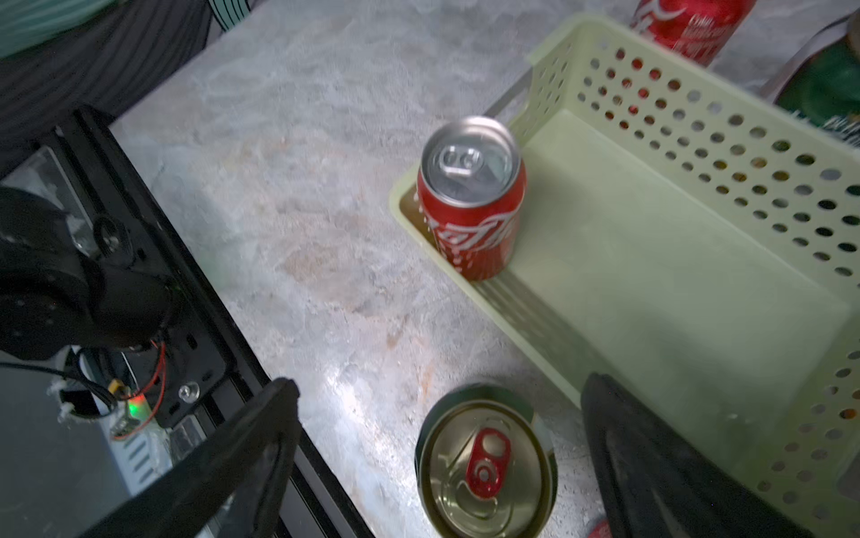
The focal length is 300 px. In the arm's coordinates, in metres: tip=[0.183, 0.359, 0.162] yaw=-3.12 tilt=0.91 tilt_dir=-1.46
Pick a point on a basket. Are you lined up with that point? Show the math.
Basket: at (679, 279)
Spot straight below the gripper: (454, 429)
Gap right in the picture: about 0.183 m
Gap up in the picture: about 0.103 m
Picture right, in the arm's axes = (cos(yaw), sin(yaw)) = (cos(-3.12), sin(-3.12)) = (-1.000, -0.022)
Picture up, in the arm's axes = (-sin(yaw), cos(yaw)) = (0.022, -1.000)
Move = gap right * picture right + gap up * picture up = 0.183 * (-1.000, -0.022) + 0.103 * (0.022, -1.000) = (-0.181, -0.107) m
New position = tip + move = (0.183, 0.359) + (-0.181, -0.107) = (0.002, 0.252) m
Distance to move = sqrt((-0.181)^2 + (-0.107)^2) = 0.210 m
Lined up (within 0.02 m)? 0.210 >= 0.02, so no
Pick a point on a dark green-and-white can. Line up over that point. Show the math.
Dark green-and-white can: at (485, 458)
Spot straight below the gripper: (454, 429)
Gap right in the picture: about 0.016 m
Gap up in the picture: about -0.012 m
Picture right, in the arm's axes = (cos(yaw), sin(yaw)) = (cos(-3.12), sin(-3.12)) = (-1.000, -0.022)
Picture up, in the arm's axes = (-sin(yaw), cos(yaw)) = (0.022, -1.000)
Move = gap right * picture right + gap up * picture up = 0.016 * (-1.000, -0.022) + (-0.012) * (0.022, -1.000) = (-0.016, 0.012) m
New position = tip + move = (0.183, 0.359) + (-0.016, 0.012) = (0.167, 0.371) m
Distance to move = sqrt((-0.016)^2 + 0.012^2) = 0.02000 m
Already lined up (within 0.02 m)? 0.02000 >= 0.02, so no
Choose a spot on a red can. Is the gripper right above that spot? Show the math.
Red can: at (473, 171)
Spot straight below the gripper: (454, 429)
Gap right in the picture: about 0.017 m
Gap up in the picture: about 0.128 m
Picture right, in the arm's axes = (cos(yaw), sin(yaw)) = (cos(-3.12), sin(-3.12)) = (-1.000, -0.022)
Picture up, in the arm's axes = (-sin(yaw), cos(yaw)) = (0.022, -1.000)
Move = gap right * picture right + gap up * picture up = 0.017 * (-1.000, -0.022) + 0.128 * (0.022, -1.000) = (-0.014, -0.128) m
New position = tip + move = (0.183, 0.359) + (-0.014, -0.128) = (0.169, 0.231) m
Distance to move = sqrt((-0.014)^2 + (-0.128)^2) = 0.129 m
Lined up (within 0.02 m)? 0.129 >= 0.02, so no
